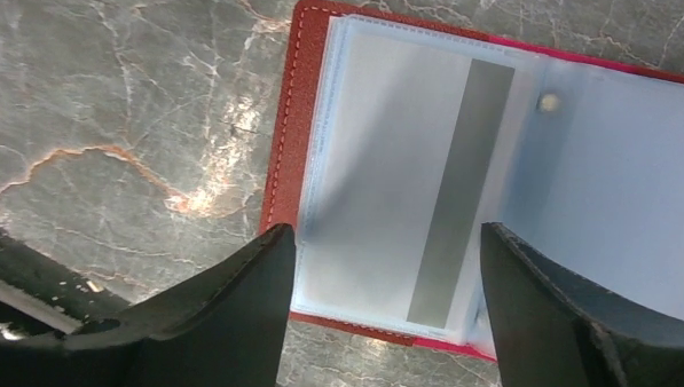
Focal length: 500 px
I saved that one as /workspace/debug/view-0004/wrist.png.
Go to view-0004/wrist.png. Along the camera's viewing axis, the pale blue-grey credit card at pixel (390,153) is 15.5 centimeters out.
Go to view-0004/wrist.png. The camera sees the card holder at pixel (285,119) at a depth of 15.8 centimeters.
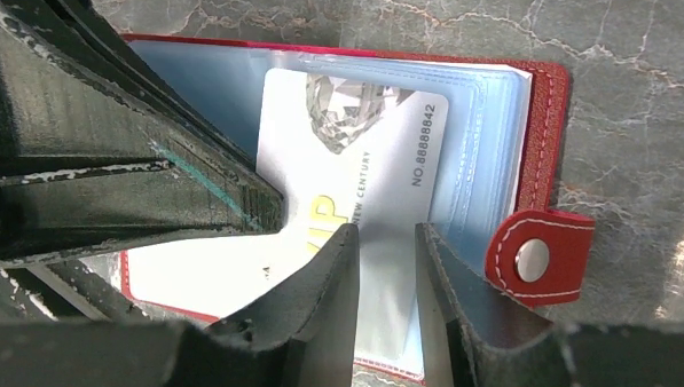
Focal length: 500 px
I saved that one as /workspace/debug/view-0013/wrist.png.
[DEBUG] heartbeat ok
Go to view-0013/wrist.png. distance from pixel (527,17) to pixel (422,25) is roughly 3.3 centimeters
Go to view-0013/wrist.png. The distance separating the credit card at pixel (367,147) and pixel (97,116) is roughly 7.4 centimeters.
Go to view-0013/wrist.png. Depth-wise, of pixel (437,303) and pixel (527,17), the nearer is pixel (437,303).
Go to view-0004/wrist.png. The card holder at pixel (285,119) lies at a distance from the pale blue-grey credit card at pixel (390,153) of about 3.5 centimeters.
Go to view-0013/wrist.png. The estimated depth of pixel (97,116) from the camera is 13.6 centimeters.
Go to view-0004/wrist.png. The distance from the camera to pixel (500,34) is 14.2 centimeters.
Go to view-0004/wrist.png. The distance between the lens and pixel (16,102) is 17.3 centimeters.
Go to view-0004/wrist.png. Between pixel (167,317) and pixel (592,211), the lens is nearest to pixel (167,317).
